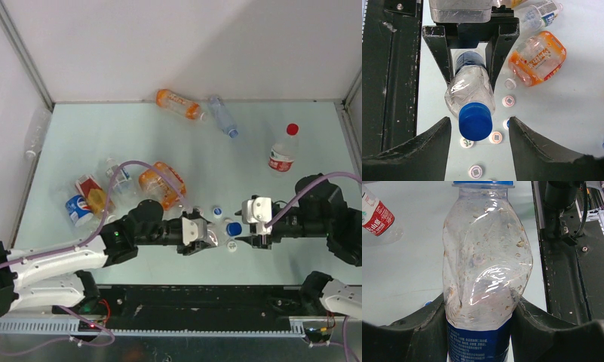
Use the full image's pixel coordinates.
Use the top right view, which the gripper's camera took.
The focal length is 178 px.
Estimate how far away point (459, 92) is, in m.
0.190
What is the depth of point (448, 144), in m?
0.134
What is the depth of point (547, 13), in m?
0.487
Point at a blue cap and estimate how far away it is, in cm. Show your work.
Location: (475, 120)
Edges: (475, 102), (475, 140)
Size in pixels = 140 - 102 = 38 px
Actual size ≈ 3.4 cm
Depth = focal length * actual size / size in pixels = 178 * 3.4 / 38 = 15.9 cm
